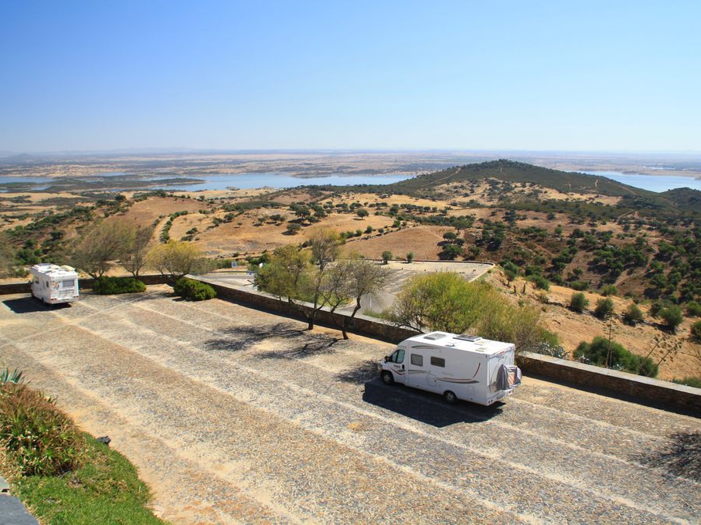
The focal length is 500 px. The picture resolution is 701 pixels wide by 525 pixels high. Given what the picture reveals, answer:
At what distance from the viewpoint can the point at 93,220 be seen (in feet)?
202

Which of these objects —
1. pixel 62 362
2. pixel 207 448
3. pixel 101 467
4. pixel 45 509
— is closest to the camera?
pixel 45 509

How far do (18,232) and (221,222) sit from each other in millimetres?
24198

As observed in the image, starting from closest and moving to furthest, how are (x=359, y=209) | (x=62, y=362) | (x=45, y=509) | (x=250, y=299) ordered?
1. (x=45, y=509)
2. (x=62, y=362)
3. (x=250, y=299)
4. (x=359, y=209)

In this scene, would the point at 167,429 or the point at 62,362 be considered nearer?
the point at 167,429

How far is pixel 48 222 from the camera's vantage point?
63.5 metres

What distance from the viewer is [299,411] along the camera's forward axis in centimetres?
1155

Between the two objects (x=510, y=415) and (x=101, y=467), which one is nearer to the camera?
(x=101, y=467)

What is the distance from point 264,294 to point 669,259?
39142 mm

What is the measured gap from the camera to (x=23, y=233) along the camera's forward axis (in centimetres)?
5907

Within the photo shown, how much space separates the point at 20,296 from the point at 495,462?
25.7 meters

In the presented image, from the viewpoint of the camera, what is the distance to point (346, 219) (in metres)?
66.8

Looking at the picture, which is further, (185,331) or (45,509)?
(185,331)

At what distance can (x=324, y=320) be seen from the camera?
19.8m

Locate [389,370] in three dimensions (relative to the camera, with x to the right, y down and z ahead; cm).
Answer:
(104, 284, 1305)

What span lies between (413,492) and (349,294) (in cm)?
987

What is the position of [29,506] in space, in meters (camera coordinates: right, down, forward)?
(-3.70, 2.83, 5.70)

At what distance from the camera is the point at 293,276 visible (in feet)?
63.3

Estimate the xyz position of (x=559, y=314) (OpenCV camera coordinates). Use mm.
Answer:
(12486, 3114, 29636)

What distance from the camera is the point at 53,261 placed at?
1526 inches

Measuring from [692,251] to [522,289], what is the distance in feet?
79.9

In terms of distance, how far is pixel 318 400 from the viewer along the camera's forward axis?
1227 cm

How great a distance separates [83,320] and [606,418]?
64.4ft
